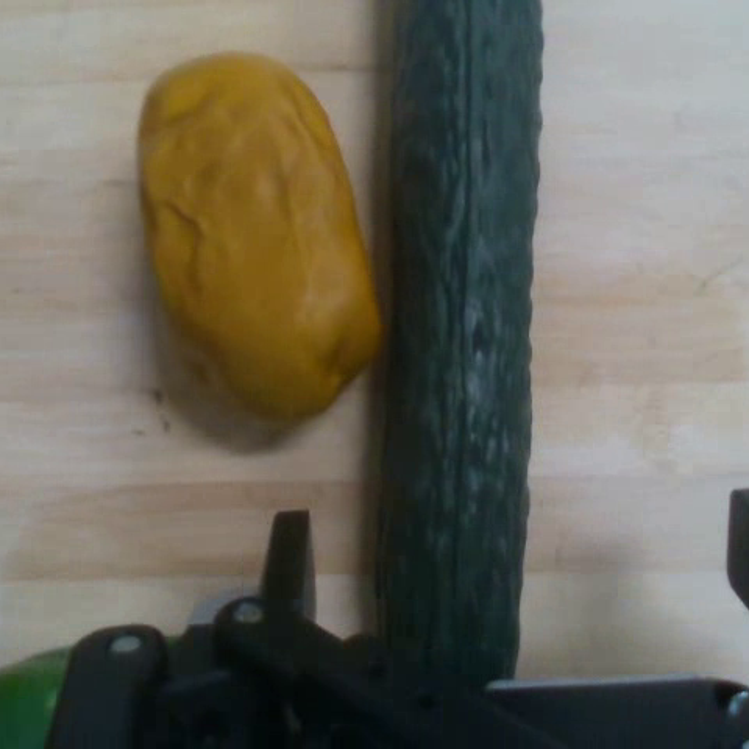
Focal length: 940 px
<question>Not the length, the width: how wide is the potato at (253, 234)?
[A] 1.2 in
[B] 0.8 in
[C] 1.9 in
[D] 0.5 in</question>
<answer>C</answer>
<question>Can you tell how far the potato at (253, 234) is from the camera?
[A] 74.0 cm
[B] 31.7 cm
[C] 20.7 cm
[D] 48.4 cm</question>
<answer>C</answer>
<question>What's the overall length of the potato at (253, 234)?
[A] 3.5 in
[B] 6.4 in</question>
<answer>A</answer>
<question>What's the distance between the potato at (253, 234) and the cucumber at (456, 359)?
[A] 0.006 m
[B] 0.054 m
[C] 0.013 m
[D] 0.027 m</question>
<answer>B</answer>
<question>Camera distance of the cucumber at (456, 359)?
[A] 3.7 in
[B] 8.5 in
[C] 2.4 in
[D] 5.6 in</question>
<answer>B</answer>
